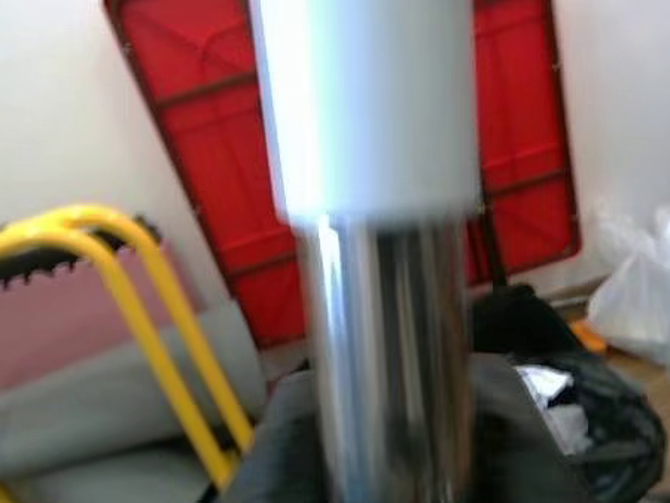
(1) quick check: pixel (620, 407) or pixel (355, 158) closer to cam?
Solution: The closer one is pixel (355, 158).
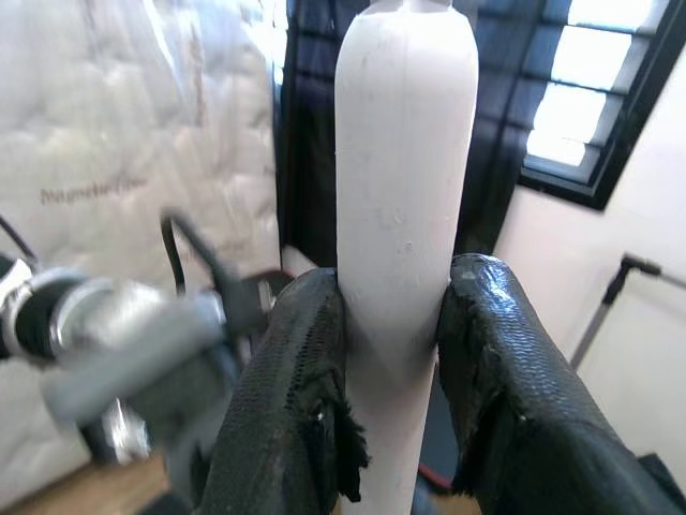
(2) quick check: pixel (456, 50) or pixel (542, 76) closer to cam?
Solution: The closer one is pixel (456, 50).
